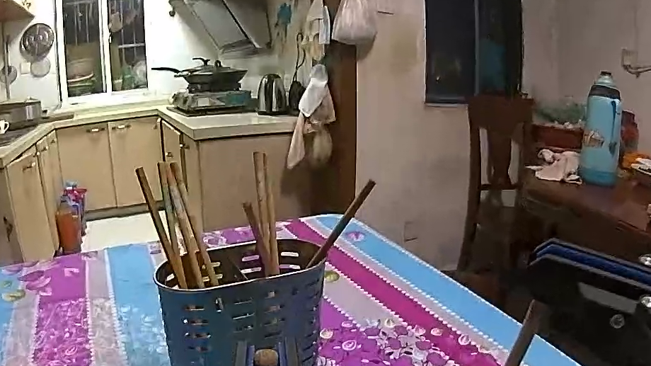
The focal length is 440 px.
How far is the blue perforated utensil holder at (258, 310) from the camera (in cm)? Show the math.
Actual span ~ 13.7 cm
Edge pixels: (165, 336), (319, 306)
Span in pixels = sqrt((319 - 165)**2 + (336 - 306)**2) = 157 px
Depth = focal length * actual span / span in pixels = 440 * 13.7 / 157 = 38.4 cm
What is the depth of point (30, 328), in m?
0.520
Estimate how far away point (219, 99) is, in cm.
225.2
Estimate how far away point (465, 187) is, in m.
1.986
